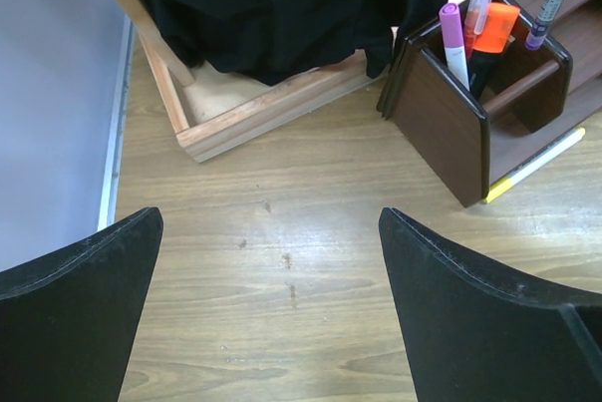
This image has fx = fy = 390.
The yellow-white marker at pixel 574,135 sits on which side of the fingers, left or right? right
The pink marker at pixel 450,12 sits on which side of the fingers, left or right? right
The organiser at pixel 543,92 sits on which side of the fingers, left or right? right
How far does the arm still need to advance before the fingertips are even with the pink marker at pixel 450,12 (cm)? roughly 15.8 centimetres
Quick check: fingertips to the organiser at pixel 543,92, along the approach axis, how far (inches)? roughly 6.4 inches
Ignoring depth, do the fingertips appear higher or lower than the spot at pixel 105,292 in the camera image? higher
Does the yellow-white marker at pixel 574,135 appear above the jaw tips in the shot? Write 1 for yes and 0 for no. 1
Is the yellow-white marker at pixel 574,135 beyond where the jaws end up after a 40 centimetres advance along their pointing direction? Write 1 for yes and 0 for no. 0
